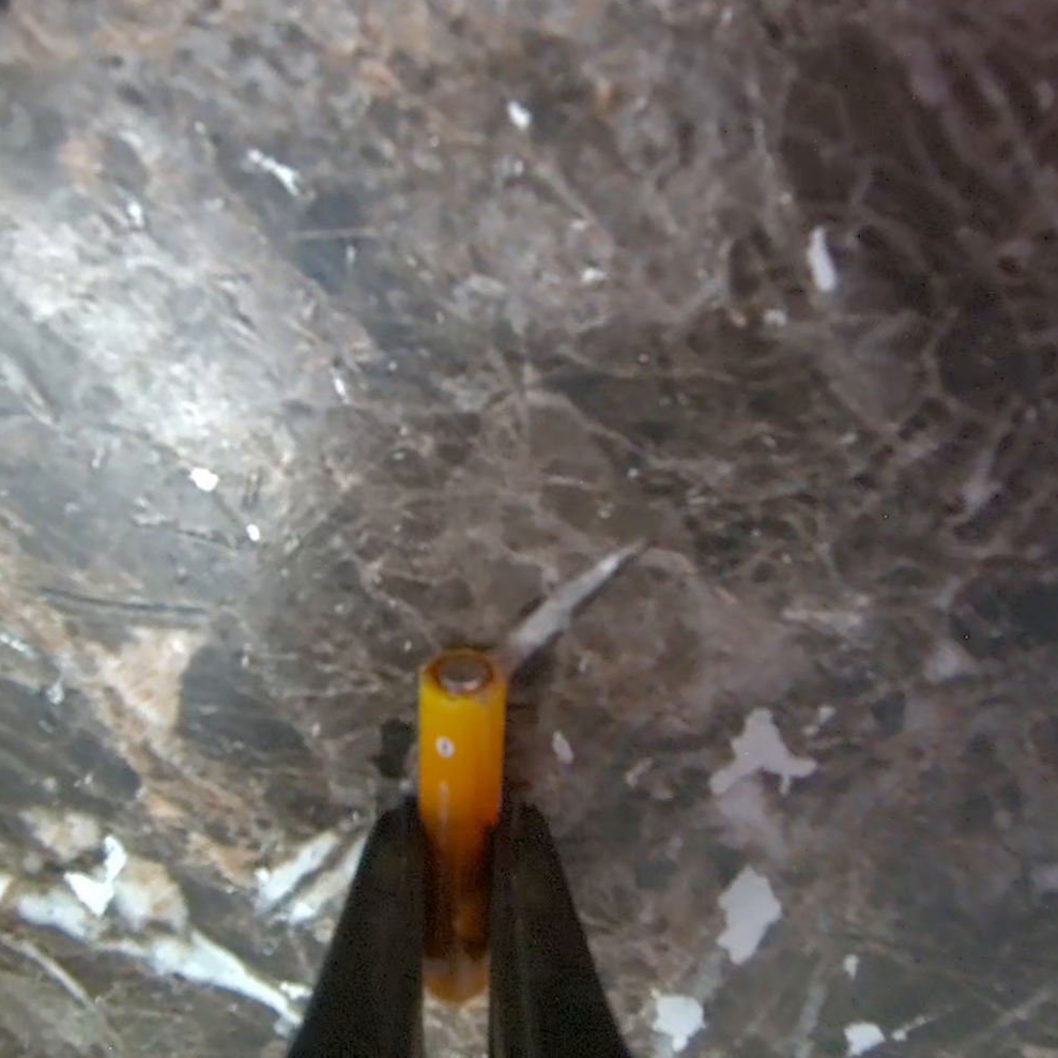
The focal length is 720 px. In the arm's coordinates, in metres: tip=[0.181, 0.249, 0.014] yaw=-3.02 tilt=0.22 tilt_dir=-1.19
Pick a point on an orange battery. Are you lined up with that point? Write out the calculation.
Orange battery: at (460, 750)
Where the gripper would land: (443, 823)
Offset right in the image ≈ 0.002 m
Offset up in the image ≈ 0.017 m
Image right, in the arm's axes = (cos(yaw), sin(yaw)) = (cos(-3.02), sin(-3.02)) = (-0.993, -0.121)
Image up, in the arm's axes = (-sin(yaw), cos(yaw)) = (0.121, -0.993)
Move = offset right × image right + offset up × image up = 0.002 × (-0.993, -0.121) + 0.017 × (0.121, -0.993) = (0.000, -0.017) m
New position = tip + move = (0.181, 0.249) + (0.000, -0.017) = (0.181, 0.232) m
Length of the move = √(0.000² + (-0.017)²) = 0.017 m
Lined up (within 0.02 m)? 0.017 < 0.02, so yes
